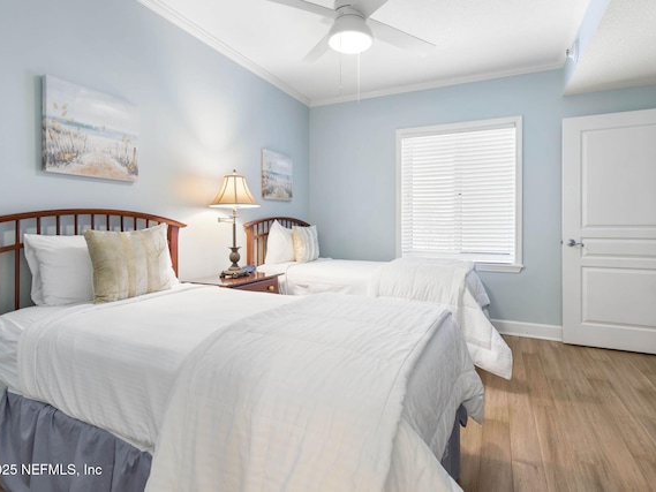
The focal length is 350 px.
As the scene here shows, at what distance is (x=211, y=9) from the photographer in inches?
103

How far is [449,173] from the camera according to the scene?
12.8 ft

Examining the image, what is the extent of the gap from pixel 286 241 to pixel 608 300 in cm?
309

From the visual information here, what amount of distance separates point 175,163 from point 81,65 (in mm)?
806

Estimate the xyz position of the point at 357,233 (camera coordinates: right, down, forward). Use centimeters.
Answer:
(38, -16, 441)

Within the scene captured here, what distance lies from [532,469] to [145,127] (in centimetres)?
306

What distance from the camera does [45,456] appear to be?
1452 millimetres

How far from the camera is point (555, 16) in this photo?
8.53 ft

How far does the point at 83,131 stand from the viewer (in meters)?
2.12

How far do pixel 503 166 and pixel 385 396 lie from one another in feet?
11.5

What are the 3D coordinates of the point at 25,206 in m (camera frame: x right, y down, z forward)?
(-1.57, -0.20, 1.91)

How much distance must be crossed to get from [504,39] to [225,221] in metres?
2.90

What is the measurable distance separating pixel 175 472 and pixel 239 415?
255mm

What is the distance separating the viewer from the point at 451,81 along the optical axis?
380cm

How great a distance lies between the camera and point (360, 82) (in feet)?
12.9

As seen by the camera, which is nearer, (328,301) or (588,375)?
(328,301)

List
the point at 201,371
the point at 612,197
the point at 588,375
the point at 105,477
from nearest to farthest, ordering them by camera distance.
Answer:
1. the point at 201,371
2. the point at 105,477
3. the point at 588,375
4. the point at 612,197

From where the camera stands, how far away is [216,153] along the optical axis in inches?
123

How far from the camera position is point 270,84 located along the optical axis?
3.83m

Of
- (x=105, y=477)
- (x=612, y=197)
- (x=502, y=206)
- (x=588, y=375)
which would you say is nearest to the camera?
(x=105, y=477)

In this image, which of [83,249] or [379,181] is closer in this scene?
[83,249]

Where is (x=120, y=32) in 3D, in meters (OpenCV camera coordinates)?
(-1.33, -1.37, 2.33)

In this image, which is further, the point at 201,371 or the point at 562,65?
the point at 562,65
